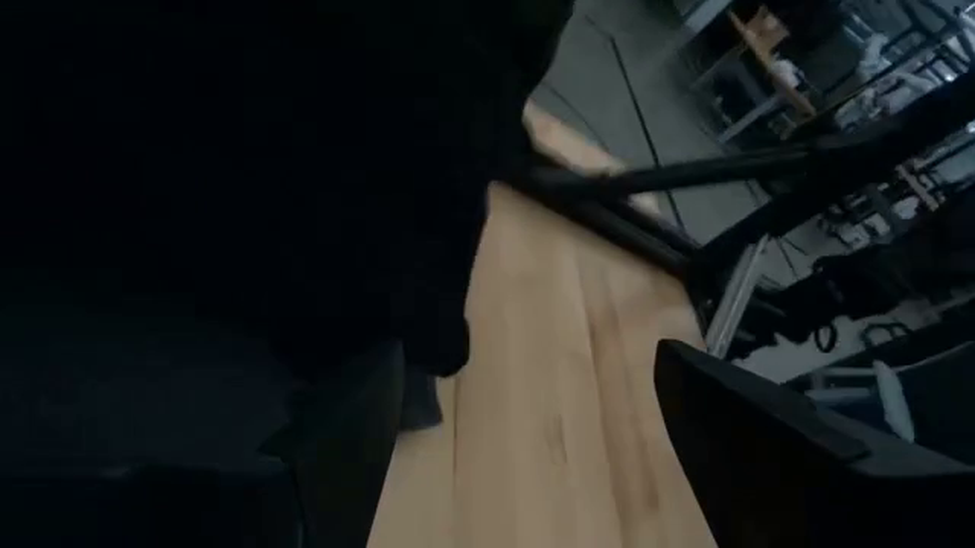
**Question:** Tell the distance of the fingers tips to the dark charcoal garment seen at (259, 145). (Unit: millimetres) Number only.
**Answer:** 122

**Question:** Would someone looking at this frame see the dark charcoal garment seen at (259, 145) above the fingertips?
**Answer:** yes

